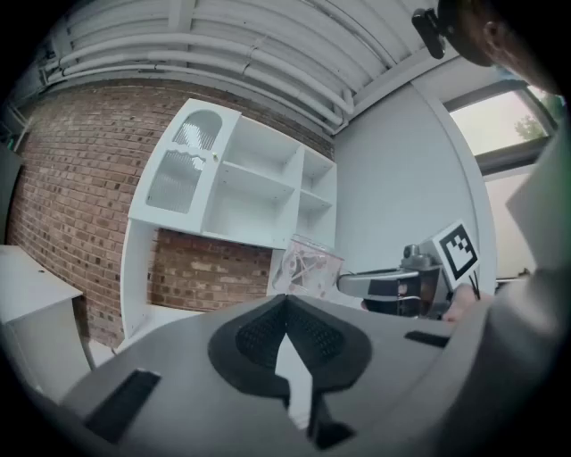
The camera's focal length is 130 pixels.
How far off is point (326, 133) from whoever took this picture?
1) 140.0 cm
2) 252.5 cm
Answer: 1
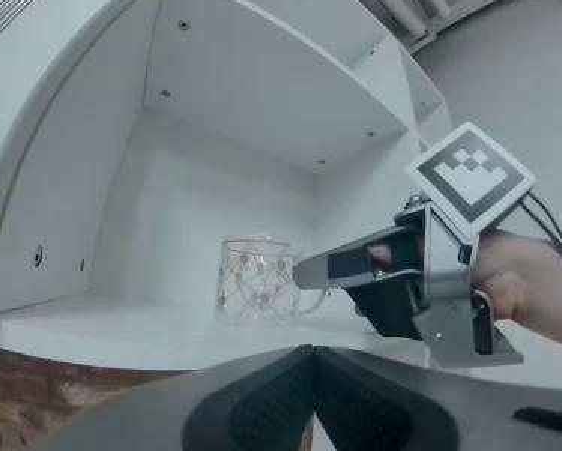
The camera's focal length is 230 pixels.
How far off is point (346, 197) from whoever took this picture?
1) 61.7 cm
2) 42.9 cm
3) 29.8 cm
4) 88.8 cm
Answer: 2
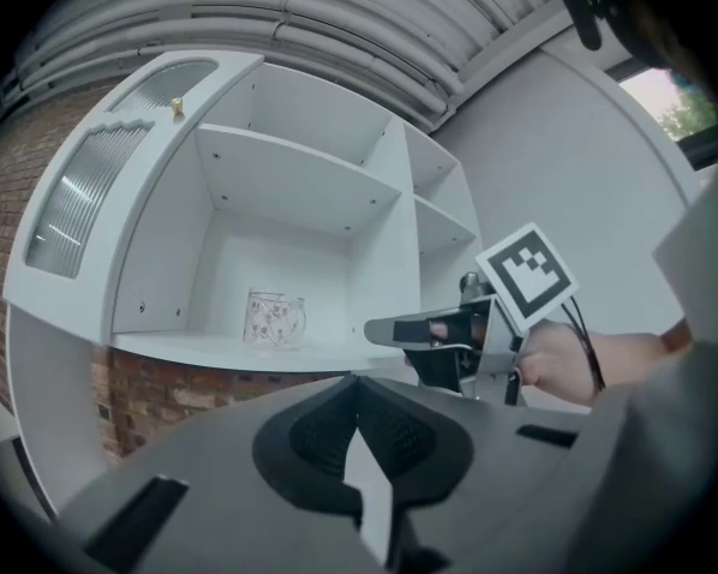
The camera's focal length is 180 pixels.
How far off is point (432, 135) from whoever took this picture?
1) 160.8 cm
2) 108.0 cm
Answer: 2
